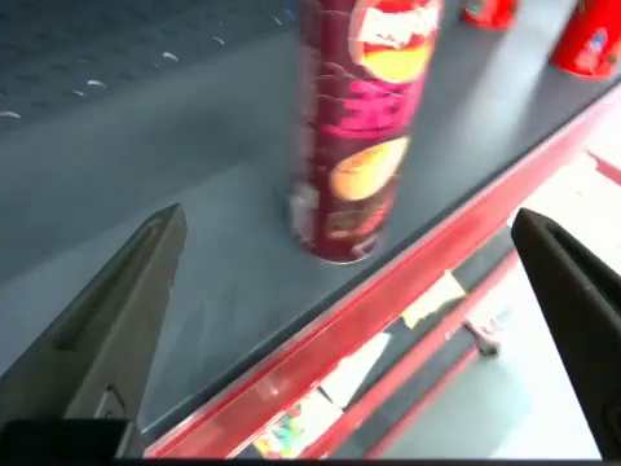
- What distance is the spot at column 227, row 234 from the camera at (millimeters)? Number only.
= 299
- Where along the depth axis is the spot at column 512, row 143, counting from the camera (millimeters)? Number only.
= 373
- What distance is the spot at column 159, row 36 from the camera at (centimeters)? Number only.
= 39.3
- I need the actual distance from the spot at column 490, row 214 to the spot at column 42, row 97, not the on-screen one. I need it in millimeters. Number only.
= 389
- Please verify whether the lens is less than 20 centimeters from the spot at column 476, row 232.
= no
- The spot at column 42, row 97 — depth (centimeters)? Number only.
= 36.3
